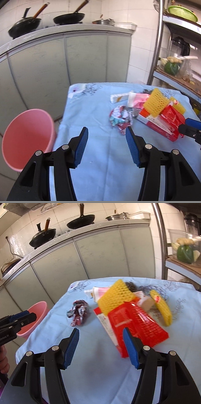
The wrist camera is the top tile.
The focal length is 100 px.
Query: Could you estimate how far the crumpled wrapper at x=120, y=118 is from the camera? Measure in mm.
Result: 212 mm
Query: Give me the range from the camera to the spot at x=54, y=64. Measure in mm.
Result: 573 mm
Query: How far back from the lens is the spot at x=143, y=112? Measure in mm.
Result: 245 mm
Query: Would the white packet at x=119, y=98 be more than 140 mm from the camera in this shot?
Result: yes
Query: Estimate the camera's range to the spot at x=51, y=64. Measure in mm.
Result: 559 mm
